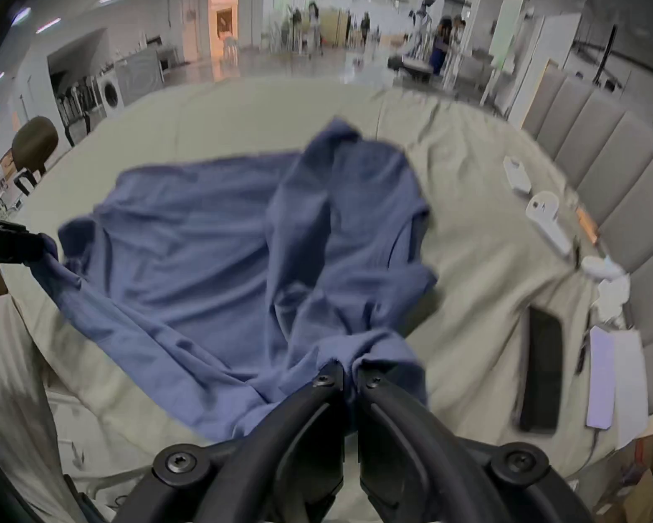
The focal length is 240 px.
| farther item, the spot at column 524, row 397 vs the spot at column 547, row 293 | spot at column 547, row 293 |
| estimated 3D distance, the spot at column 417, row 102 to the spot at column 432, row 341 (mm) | 777 |
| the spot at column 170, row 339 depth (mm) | 195 |
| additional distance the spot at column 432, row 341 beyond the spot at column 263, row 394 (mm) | 42 |
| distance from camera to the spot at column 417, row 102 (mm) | 641 |
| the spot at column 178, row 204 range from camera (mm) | 316 |
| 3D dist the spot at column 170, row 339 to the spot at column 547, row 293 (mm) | 472 |
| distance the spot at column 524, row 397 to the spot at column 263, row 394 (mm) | 259 |
